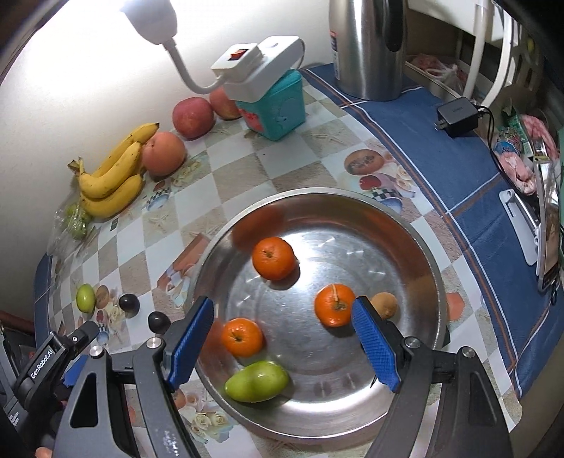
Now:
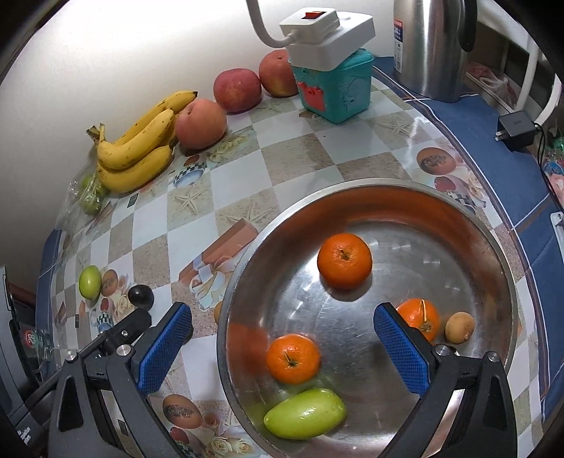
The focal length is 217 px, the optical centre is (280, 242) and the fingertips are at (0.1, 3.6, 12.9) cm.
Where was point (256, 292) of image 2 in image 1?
[212, 289]
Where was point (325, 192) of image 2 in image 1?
[255, 206]
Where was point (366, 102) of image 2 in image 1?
[302, 116]
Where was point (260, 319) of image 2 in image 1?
[217, 309]
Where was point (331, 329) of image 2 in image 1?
[271, 313]
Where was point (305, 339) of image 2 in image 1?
[248, 320]
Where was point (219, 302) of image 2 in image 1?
[186, 298]
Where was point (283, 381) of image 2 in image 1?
[235, 354]
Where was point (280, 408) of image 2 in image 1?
[237, 377]
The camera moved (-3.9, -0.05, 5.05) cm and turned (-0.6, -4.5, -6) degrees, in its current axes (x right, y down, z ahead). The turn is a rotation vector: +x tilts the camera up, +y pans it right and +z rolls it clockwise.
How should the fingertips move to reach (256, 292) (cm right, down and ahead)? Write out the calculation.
Same point in image 1: (212, 289)
Lens distortion: too large to triangulate
Depth ≈ 16.0 cm
Right of the camera = (x - centre x) × depth / focal length = (256 - 280) × 16.0 / 217 = -1.8 cm
Down from the camera = (y - centre y) × depth / focal length = (292 - 242) × 16.0 / 217 = 3.7 cm
Offset = (right, down, depth) - fingertips = (-1.8, 3.7, 16.0) - (0.1, 3.6, 12.9) = (-1.9, 0.1, 3.1) cm
Between the fingers? no
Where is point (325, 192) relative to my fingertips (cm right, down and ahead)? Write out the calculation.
Same point in image 1: (255, 206)
Lens distortion: small
Without the rotation = (255, 206) rotated by (0.6, 4.5, 6) degrees = (276, 202)
Shift in x = 276 - 325 = -49 px
Pixels from centre = 276 - 280 = -4 px
Depth = (focal length × move right - pixels from centre × move ahead) / shift = (217 × (-3.9) - (-4) × 5.05) / (-49) = (-846.3 - (-20.2)) / (-49) = -826.1 / (-49) = 16.9 cm
Right of the camera = (x - centre x) × depth / focal length = (325 - 280) × 16.9 / 217 = 3.5 cm
Down from the camera = (y - centre y) × depth / focal length = (192 - 242) × 16.9 / 217 = -3.9 cm
Offset = (right, down, depth) - fingertips = (3.5, -3.9, 16.9) - (0.1, 3.6, 12.9) = (3.4, -7.5, 4.0) cm
Between the fingers? no
